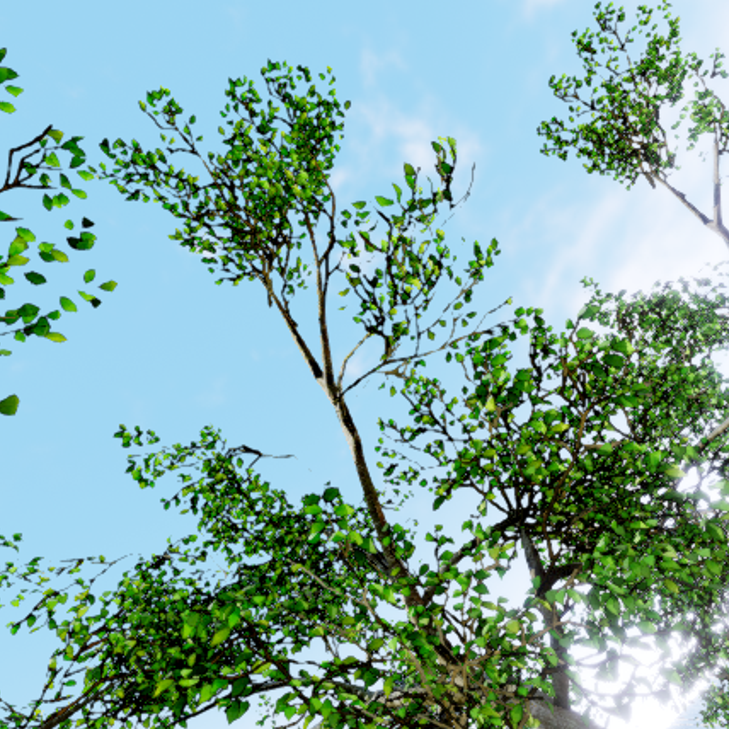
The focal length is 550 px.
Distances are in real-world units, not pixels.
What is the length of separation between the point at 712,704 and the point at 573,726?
7313mm

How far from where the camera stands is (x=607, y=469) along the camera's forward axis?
727 centimetres

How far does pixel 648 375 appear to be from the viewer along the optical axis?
9070 mm

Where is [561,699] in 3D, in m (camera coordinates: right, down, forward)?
(2.37, 4.01, 6.19)

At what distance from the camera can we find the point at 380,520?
25.7ft

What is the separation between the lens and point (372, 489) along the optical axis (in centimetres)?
797

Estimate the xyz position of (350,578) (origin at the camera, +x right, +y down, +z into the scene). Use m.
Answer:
(-0.17, 2.92, 7.27)

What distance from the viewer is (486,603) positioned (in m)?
4.37

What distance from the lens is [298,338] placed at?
8.19m

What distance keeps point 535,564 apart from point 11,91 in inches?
289

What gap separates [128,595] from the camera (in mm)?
6237

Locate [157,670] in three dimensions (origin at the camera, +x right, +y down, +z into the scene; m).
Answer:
(-2.30, 3.46, 6.09)

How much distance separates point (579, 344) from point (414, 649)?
9.66 ft

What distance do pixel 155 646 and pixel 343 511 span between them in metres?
4.08

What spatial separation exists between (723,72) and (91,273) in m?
11.9

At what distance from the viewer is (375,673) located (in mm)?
3962

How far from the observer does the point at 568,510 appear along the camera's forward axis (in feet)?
25.7
